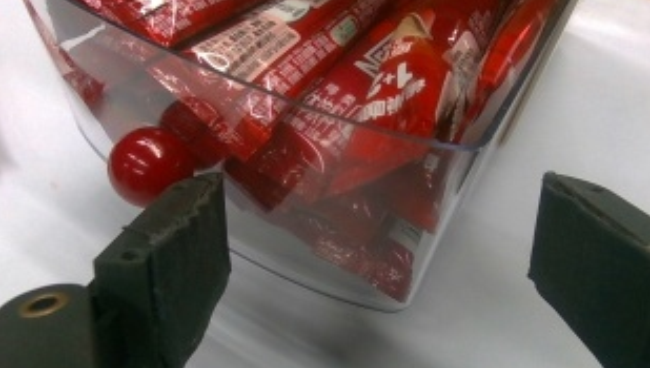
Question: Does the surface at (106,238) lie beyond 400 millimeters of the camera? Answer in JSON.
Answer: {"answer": false}

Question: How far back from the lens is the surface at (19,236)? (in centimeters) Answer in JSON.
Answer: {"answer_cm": 15.2}

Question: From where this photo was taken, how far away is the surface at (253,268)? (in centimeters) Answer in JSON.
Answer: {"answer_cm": 15.1}

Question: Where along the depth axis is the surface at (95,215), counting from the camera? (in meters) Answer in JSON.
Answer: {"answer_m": 0.160}

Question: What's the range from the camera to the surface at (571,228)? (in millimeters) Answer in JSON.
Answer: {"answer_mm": 82}

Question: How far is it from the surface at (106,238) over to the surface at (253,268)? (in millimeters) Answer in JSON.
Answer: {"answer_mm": 50}

